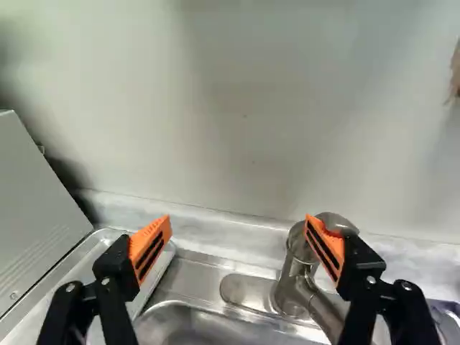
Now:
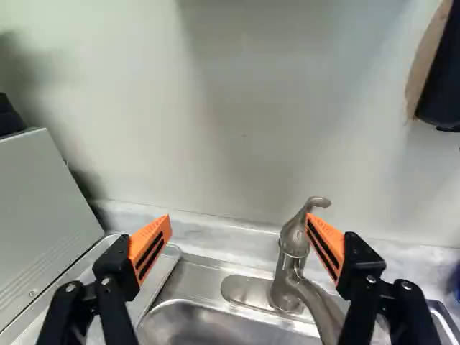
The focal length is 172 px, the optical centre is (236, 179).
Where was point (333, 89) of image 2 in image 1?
[361, 55]
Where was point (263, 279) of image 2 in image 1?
[266, 278]
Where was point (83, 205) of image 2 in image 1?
[68, 198]
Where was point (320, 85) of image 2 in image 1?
[345, 50]
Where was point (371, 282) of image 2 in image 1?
on the gripper
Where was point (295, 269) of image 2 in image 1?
[306, 276]
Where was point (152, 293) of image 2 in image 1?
[145, 293]
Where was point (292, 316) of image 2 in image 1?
[298, 321]
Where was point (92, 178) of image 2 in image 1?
[73, 167]
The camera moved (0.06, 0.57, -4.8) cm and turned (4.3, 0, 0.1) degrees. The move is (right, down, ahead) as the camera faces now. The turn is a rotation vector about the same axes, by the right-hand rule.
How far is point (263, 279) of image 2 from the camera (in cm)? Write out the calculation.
Match in image 1: (266, 278)
Lens distortion: small
With the camera's turn undone = (266, 278) rotated by (-4.3, 0, -0.1) degrees = (268, 296)
Disparity in y = 296 - 279 = 17 px
Pixels from centre = 296 - 179 = 117 px
Depth = (focal length · move down - pixels from centre · move ahead) / disparity = (172 · 0.57 - 117 · (-4.8)) / 17 = (98.04 - (-561.6)) / 17 = 659.64 / 17 = 38.8 cm
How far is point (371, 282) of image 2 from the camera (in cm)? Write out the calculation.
Match in image 1: it moves with the camera, so can't triangulate
Depth by eye ≈ 10.1 cm
